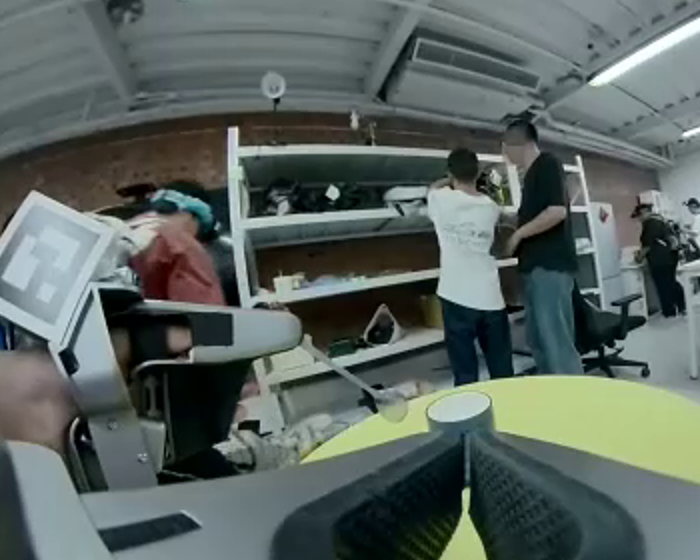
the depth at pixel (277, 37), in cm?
It's 266.0 cm away.
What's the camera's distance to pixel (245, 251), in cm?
It's roughly 236.2 cm from the lens.
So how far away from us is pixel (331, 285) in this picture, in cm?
Roughly 239.0 cm from the viewpoint.
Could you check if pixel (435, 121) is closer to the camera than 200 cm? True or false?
false
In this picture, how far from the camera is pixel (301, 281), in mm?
Estimated at 2451 mm.
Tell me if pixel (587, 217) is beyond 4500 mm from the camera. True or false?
false
